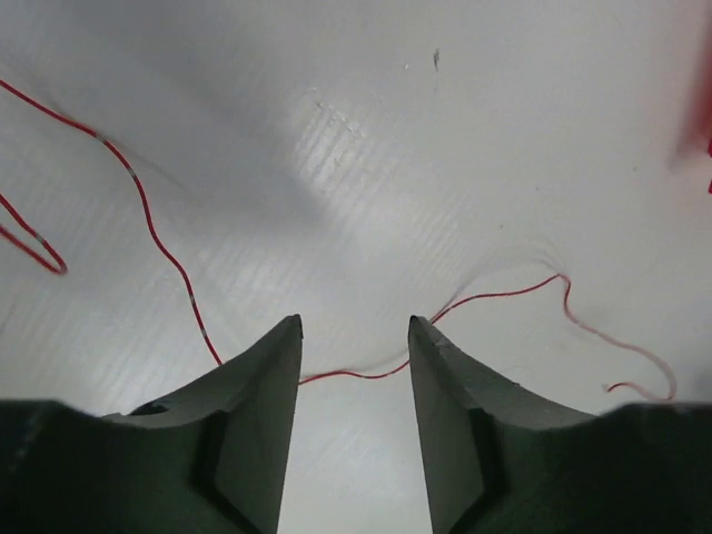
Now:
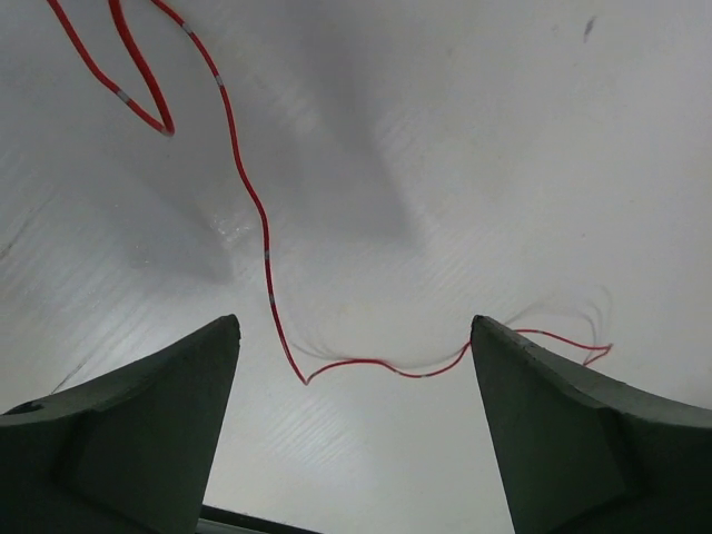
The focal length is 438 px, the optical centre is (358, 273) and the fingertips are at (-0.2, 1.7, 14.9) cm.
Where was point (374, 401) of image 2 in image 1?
[349, 407]
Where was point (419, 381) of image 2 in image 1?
[387, 380]
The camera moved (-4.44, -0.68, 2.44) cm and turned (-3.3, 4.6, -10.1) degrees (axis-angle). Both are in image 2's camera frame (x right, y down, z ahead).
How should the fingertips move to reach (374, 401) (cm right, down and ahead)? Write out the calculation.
In image 1: (349, 407)
Lens distortion: small
With the camera's turn undone = (349, 407) rotated by (3.3, -4.6, 10.1) degrees = (293, 374)
Parallax in x = 293 − 374 = -81 px
Pixels from centre = 293 − 358 = -65 px
Depth = (focal length × move right − pixels from centre × move ahead) / parallax = (438 × (-4.44) − (-65) × 2.44) / (-81) = (-1944.72 − (-158.6)) / (-81) = -1786.12 / (-81) = 22.1 cm
Right of the camera = (x − centre x) × depth / focal length = (374 − 358) × 22.1 / 438 = 0.8 cm
Down from the camera = (y − centre y) × depth / focal length = (401 − 273) × 22.1 / 438 = 6.5 cm
From the fingertips = (right, down, depth) − fingertips = (0.8, 6.5, 22.1) − (-0.2, 1.7, 14.9) = (1.0, 4.8, 7.2) cm
Between the fingers? no
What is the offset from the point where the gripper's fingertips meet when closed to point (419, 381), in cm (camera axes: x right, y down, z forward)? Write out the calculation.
In image 1: (387, 380)
Lens distortion: small
With the camera's turn undone = (387, 380) rotated by (3.3, -4.6, 10.1) degrees = (335, 354)
Parallax in x = 335 − 419 = -84 px
Pixels from centre = 335 − 358 = -23 px
Depth = (focal length × move right − pixels from centre × move ahead) / parallax = (438 × (-4.44) − (-23) × 2.44) / (-84) = (-1944.72 − (-56.12)) / (-84) = -1888.6 / (-84) = 22.5 cm
Right of the camera = (x − centre x) × depth / focal length = (419 − 358) × 22.5 / 438 = 3.1 cm
Down from the camera = (y − centre y) × depth / focal length = (381 − 273) × 22.5 / 438 = 5.5 cm
From the fingertips = (right, down, depth) − fingertips = (3.1, 5.5, 22.5) − (-0.2, 1.7, 14.9) = (3.3, 3.8, 7.6) cm
Between the fingers? no
